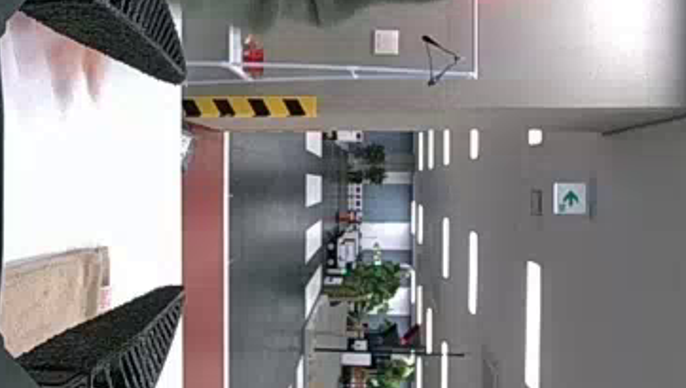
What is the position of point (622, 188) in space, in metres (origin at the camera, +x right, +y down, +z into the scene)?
(1.780, -0.036, 2.576)

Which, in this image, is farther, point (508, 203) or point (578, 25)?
point (508, 203)

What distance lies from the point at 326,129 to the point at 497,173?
10.334 ft

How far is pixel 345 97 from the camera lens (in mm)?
2098

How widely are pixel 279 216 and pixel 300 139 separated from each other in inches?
65.92

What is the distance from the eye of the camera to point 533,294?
400.1cm

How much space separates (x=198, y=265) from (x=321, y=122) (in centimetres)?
122.4

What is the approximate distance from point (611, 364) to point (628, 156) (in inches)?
54.73

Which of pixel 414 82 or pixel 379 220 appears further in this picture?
pixel 379 220

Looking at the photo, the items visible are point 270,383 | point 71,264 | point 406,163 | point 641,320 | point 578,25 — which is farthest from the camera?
point 406,163

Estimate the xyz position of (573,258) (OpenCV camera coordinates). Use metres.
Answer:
(1.826, 0.511, 3.233)

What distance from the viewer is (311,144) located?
731.5 cm

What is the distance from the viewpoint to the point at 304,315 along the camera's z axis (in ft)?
21.83

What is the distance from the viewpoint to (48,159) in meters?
0.40

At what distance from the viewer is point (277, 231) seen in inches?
190.93

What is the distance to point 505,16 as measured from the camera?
2.03 m

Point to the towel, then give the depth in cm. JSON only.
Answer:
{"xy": [55, 288], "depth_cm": 38.0}

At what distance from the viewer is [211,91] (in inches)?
84.46
